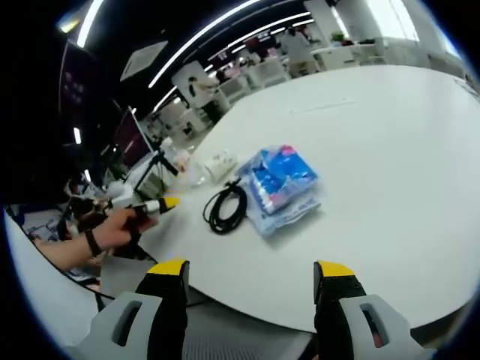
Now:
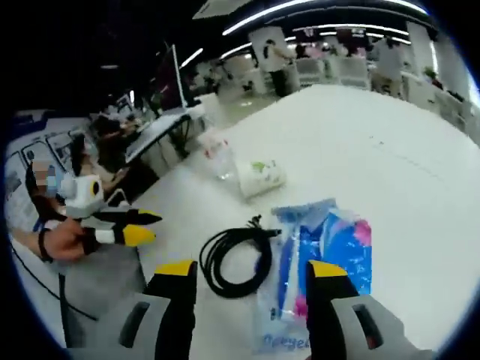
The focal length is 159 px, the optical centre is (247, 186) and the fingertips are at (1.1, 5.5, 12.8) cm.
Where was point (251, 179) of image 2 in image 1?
[215, 165]
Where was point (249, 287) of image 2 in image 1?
[240, 215]
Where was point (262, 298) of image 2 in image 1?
[252, 215]
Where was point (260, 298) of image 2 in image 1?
[251, 216]
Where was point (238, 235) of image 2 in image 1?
[223, 195]
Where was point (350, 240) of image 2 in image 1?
[282, 159]
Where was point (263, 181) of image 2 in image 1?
[223, 164]
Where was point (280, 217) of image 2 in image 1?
[241, 174]
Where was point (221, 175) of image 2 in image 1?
[197, 181]
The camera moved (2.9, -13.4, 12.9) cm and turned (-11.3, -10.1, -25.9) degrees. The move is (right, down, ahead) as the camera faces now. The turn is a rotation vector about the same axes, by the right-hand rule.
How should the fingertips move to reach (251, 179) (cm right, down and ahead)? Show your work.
Same point in image 1: (215, 165)
Lens distortion: small
Corrected for the turn = (215, 165) rotated by (11.3, 10.1, 25.9) degrees = (262, 127)
Shift in y = 127 - 179 = -52 px
Pixels from centre = 127 - 186 = -59 px
Depth = (focal length * move down - pixels from centre * move ahead) / shift = (159 * (-13.4) - (-59) * 12.9) / (-52) = (-2130.6 - (-761.1)) / (-52) = -1369.5 / (-52) = 26.3 cm
Right of the camera = (x - centre x) * depth / focal length = (251 - 247) * 26.3 / 159 = 0.7 cm
Down from the camera = (y - centre y) * depth / focal length = (179 - 186) * 26.3 / 159 = -1.2 cm
Offset = (right, down, depth) - fingertips = (0.7, -1.2, 26.3) - (1.1, 5.5, 12.8) = (-0.4, -6.7, 13.5) cm
Would the fingertips close on that exact spot? no
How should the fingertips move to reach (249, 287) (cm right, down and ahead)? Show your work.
Same point in image 1: (240, 215)
Lens distortion: too large to triangulate
Depth ≈ 16.8 cm
Right of the camera ≈ 0.3 cm
Down from the camera ≈ 12.5 cm
Offset = (right, down, depth) - fingertips = (0.3, 12.5, 16.8) - (1.1, 5.5, 12.8) = (-0.8, 7.0, 4.0) cm
Would the fingertips close on that exact spot? no
